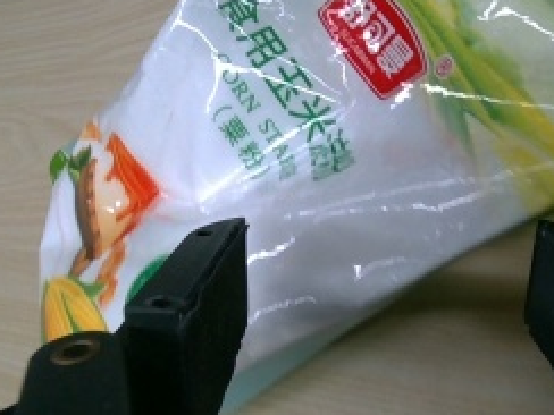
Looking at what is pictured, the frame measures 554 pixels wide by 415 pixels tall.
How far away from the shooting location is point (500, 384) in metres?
0.12

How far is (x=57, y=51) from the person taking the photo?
0.975 ft

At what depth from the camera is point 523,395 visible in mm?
115

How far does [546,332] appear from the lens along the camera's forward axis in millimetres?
85

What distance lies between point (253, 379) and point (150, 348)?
7.7 centimetres

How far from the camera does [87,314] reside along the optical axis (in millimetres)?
139

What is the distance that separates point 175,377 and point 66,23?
0.29 meters

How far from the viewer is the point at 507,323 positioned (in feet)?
0.40

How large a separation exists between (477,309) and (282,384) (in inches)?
2.49

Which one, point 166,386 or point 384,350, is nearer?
point 166,386

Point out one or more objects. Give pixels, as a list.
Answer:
- bag (348,134)

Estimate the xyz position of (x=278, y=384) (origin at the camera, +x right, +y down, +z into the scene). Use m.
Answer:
(0.001, 0.055, 0.152)

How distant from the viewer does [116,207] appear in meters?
0.16

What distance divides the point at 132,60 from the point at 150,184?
0.444 feet

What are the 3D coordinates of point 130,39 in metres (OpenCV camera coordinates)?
(-0.073, -0.085, 0.263)

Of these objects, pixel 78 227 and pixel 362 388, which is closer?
pixel 362 388

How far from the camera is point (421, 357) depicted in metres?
0.13

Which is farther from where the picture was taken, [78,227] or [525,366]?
[78,227]
